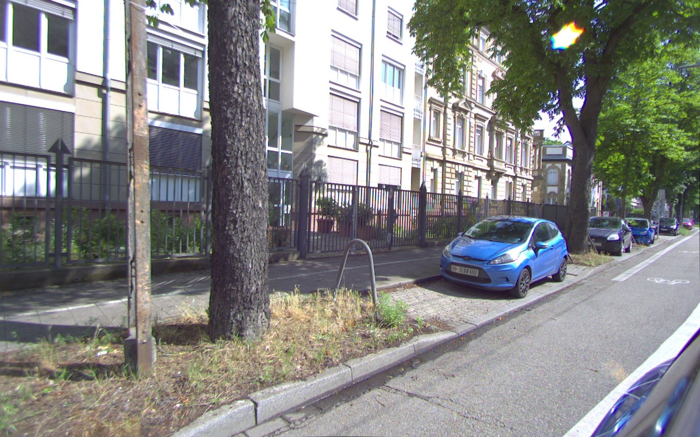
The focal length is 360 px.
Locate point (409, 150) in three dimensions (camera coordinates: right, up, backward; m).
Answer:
(3.89, 3.73, -21.88)

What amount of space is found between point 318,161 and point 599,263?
11.5 metres

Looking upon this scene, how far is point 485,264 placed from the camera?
666cm

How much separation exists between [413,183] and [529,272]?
16.7 m

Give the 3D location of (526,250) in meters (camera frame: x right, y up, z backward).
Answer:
(3.46, -0.67, -6.91)

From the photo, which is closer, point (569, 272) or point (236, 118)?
point (236, 118)

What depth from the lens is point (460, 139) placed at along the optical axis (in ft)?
87.8

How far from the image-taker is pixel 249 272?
722 centimetres

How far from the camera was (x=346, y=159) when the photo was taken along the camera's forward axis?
18375 mm

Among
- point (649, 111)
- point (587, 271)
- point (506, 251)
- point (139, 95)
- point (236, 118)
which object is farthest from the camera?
point (649, 111)

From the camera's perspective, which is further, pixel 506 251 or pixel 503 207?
pixel 503 207

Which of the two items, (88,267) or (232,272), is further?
(232,272)

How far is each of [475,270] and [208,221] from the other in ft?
33.0

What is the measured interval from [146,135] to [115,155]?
10376mm

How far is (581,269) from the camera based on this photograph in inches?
386

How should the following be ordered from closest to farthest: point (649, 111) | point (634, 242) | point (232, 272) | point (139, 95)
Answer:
1. point (139, 95)
2. point (232, 272)
3. point (634, 242)
4. point (649, 111)

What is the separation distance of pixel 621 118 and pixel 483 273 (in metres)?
18.1

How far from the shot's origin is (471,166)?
27138 millimetres

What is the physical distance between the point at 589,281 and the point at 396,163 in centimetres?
1359

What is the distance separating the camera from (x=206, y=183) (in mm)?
13165

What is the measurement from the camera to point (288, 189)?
8.97m

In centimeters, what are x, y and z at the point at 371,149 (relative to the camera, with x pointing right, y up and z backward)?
(142, 334, -1945)

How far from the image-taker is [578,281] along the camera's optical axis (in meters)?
8.60
